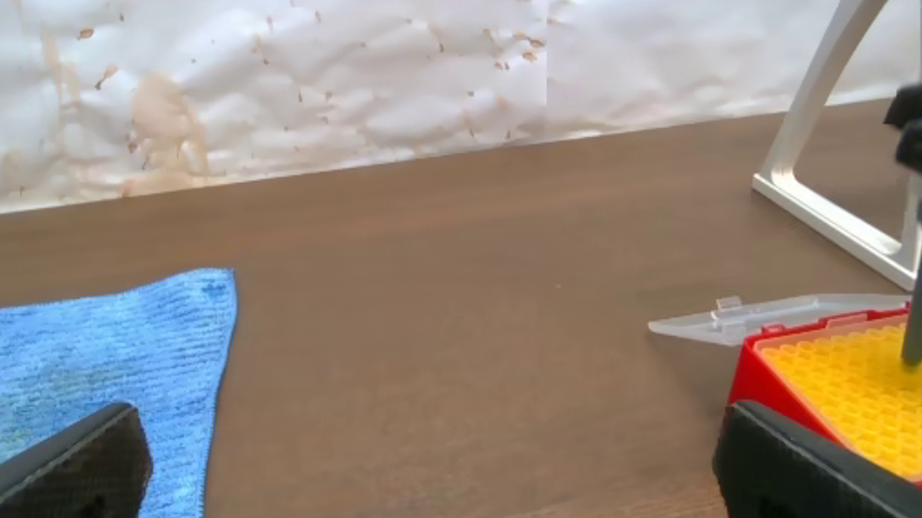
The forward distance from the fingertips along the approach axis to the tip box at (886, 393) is 13.1cm.
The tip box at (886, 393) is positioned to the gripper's right.
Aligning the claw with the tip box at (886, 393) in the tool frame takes 19.1cm right and 10.1cm down.
